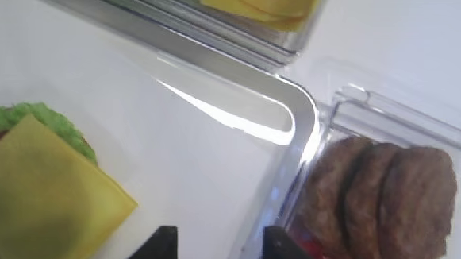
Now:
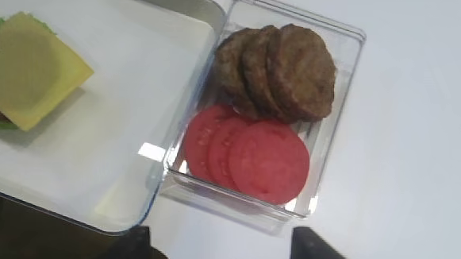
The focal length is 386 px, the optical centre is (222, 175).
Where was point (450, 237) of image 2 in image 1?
out of view
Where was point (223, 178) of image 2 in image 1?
out of view
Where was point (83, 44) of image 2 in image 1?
[115, 134]
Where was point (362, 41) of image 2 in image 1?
out of view
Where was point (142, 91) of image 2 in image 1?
[195, 204]
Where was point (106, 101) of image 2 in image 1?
[148, 217]
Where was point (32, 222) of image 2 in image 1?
hidden
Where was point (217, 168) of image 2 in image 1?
out of view
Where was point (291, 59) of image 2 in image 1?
[413, 205]
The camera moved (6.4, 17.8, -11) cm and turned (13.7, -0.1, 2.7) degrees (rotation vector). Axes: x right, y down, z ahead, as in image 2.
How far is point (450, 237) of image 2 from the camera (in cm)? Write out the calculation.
Match in image 1: out of view, so can't triangulate
Depth ≈ 37.8 cm
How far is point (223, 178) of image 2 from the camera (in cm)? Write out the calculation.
Match in image 1: out of view, so can't triangulate
Depth ≈ 35.0 cm
